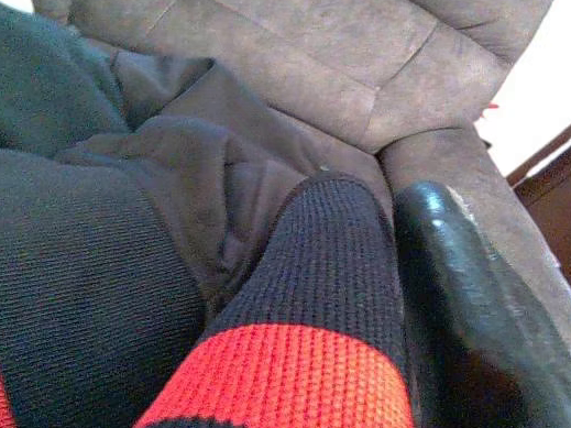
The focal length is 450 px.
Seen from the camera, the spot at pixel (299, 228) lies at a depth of 71 millimetres.
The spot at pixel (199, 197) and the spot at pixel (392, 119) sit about 897 millimetres from each other.
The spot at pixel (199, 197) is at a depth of 101 millimetres.
